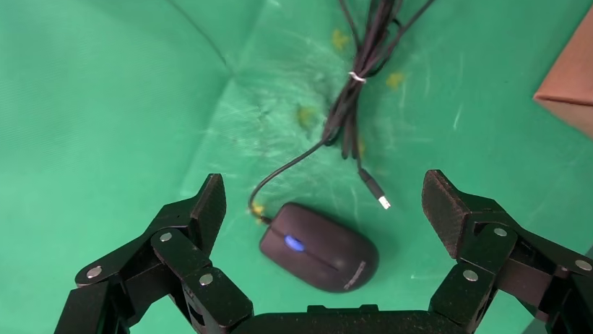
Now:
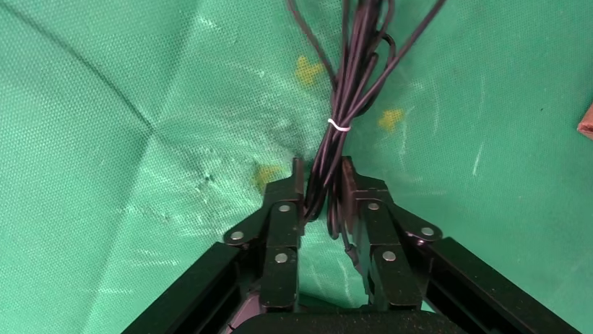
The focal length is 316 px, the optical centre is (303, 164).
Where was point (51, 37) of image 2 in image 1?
[177, 6]
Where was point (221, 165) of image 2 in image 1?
[275, 104]
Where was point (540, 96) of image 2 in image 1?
[505, 71]
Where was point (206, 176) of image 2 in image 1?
[265, 111]
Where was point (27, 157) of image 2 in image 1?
[149, 87]
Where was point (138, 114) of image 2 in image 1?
[224, 62]
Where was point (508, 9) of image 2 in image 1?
[481, 5]
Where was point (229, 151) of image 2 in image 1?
[282, 93]
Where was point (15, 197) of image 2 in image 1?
[137, 115]
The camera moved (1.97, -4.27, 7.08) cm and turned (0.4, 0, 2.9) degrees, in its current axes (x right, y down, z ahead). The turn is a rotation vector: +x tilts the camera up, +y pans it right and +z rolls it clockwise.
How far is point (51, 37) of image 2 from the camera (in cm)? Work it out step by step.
Same point in image 1: (177, 6)
Lens distortion: small
Without the rotation = (177, 6) rotated by (-0.4, 0, -2.9) degrees = (170, 15)
Disparity in x = 170 − 51 = 119 px
Pixels from centre = 170 − 303 = -133 px
Depth = (focal length × move right − pixels from centre × move ahead) / disparity = (316 × 1.97 − (-133) × 7.08) / 119 = (622.52 − (-941.64)) / 119 = 1564.16 / 119 = 13.1 cm
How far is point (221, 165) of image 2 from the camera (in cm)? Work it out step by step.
Same point in image 1: (275, 104)
Lens distortion: small
Without the rotation = (275, 104) rotated by (-0.4, 0, -2.9) degrees = (272, 108)
Disparity in y = 108 − 165 = -57 px
Pixels from centre = 108 − 164 = -56 px
Depth = (focal length × move down − pixels from centre × move ahead) / disparity = (316 × (-4.27) − (-56) × 7.08) / (-57) = (-1349.32 − (-396.48)) / (-57) = -952.84 / (-57) = 16.7 cm
